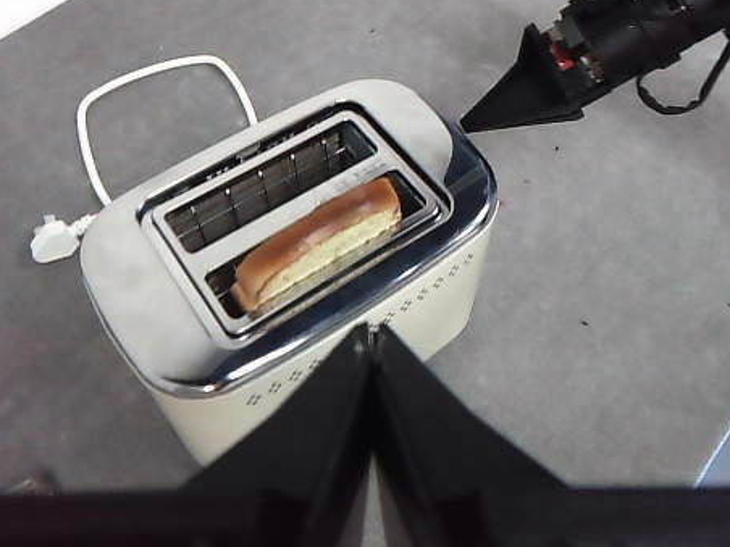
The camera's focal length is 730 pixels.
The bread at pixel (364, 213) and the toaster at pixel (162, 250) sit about 124 millimeters from each other.
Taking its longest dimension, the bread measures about 108 millimeters.
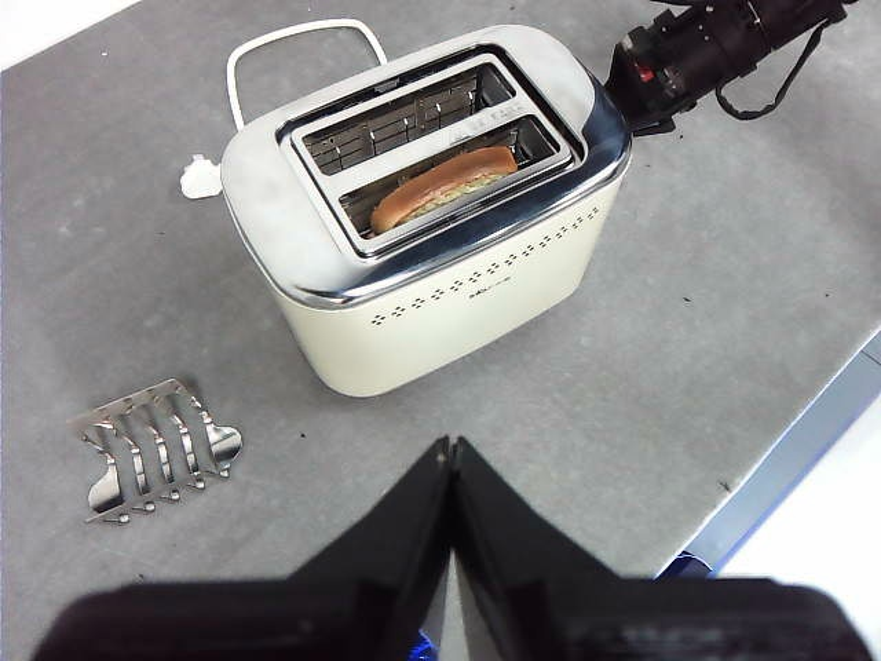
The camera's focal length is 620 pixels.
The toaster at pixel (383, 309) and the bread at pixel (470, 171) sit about 99 millimeters from each other.
